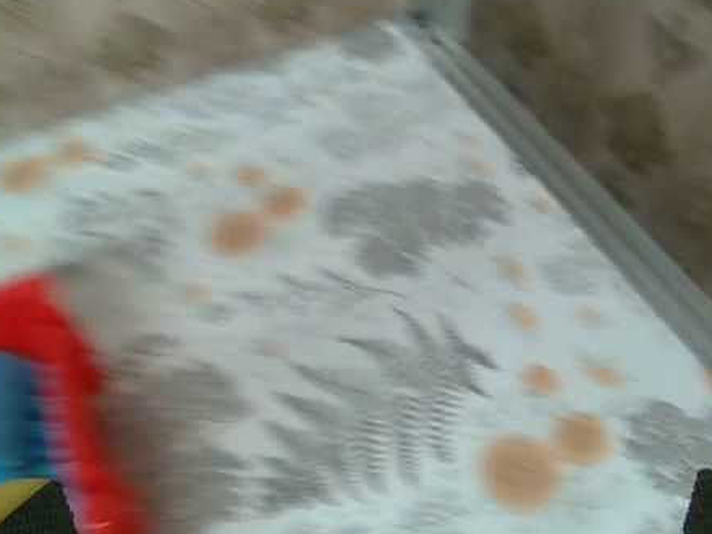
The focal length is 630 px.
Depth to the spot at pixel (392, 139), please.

0.49 meters

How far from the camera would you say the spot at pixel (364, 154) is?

0.48 meters

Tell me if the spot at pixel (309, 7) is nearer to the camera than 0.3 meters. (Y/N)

N

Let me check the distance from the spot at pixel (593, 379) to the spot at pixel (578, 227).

0.12 meters

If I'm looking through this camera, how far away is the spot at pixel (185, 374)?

0.38 meters

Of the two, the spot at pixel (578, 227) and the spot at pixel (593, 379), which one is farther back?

the spot at pixel (578, 227)

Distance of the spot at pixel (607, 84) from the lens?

0.46 meters

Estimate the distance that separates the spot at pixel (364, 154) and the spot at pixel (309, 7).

0.18 meters

